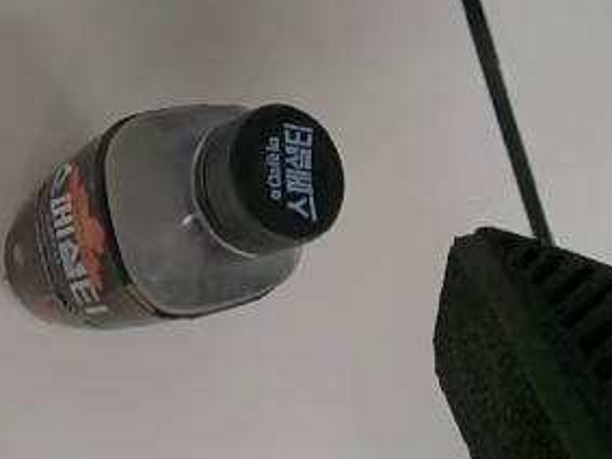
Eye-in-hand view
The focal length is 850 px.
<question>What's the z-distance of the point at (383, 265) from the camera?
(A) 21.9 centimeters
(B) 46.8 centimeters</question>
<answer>(B)</answer>
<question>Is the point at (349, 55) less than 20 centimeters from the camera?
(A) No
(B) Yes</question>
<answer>(A)</answer>
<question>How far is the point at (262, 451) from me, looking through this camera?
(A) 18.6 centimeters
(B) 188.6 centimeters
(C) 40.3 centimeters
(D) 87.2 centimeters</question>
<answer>(C)</answer>
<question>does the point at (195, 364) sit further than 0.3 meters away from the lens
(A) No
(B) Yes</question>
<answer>(B)</answer>
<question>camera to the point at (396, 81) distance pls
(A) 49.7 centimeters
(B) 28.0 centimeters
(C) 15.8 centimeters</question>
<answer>(A)</answer>
